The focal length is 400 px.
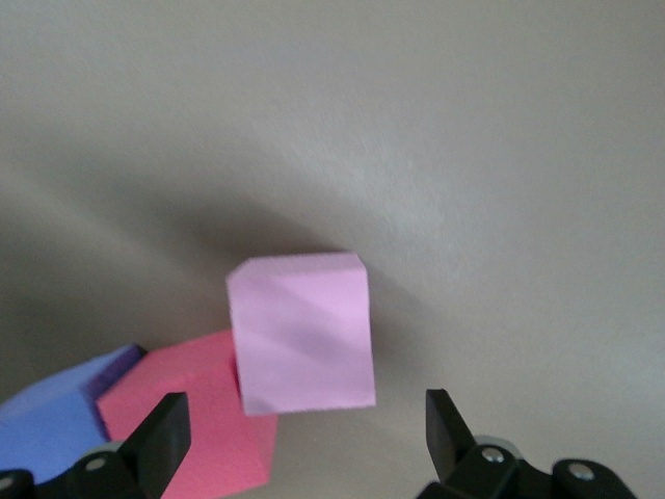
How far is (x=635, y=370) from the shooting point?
0.243m

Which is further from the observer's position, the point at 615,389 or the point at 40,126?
the point at 615,389

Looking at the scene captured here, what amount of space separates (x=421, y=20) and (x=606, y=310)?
19.9cm

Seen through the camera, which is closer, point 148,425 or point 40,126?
point 148,425

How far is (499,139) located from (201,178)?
6.57 inches

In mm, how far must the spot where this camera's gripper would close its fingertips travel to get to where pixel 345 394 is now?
18

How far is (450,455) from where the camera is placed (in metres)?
0.117

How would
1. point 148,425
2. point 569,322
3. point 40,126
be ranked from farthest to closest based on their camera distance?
point 569,322 → point 40,126 → point 148,425

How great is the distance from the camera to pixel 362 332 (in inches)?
6.80

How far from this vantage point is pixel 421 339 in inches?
9.24

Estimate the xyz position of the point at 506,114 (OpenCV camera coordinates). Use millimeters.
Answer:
(96, -76, 223)

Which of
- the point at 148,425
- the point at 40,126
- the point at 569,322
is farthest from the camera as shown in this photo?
the point at 569,322

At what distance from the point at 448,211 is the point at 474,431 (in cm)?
13.5

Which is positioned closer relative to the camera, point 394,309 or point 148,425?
point 148,425

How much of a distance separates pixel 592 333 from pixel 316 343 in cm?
17.7

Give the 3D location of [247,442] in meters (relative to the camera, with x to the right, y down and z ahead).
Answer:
(-0.039, 0.085, 0.179)

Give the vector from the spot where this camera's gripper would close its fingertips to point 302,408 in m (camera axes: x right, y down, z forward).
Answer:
(-0.003, 0.008, 0.009)

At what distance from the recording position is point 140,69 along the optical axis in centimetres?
21.1

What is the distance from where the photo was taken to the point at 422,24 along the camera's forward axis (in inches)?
8.49

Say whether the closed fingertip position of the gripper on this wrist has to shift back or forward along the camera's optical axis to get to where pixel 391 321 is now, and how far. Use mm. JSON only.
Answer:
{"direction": "forward", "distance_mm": 69}

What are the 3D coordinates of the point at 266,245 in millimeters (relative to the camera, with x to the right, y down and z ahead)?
(-38, -3, 225)

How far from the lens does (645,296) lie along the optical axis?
0.783 feet

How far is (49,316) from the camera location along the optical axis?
8.77 inches

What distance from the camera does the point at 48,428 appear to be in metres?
0.170

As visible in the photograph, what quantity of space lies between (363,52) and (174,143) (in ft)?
0.372

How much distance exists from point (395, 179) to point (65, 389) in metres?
0.191

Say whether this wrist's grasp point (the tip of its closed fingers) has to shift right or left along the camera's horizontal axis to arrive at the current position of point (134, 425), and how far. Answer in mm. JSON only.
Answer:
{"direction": "left", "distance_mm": 77}
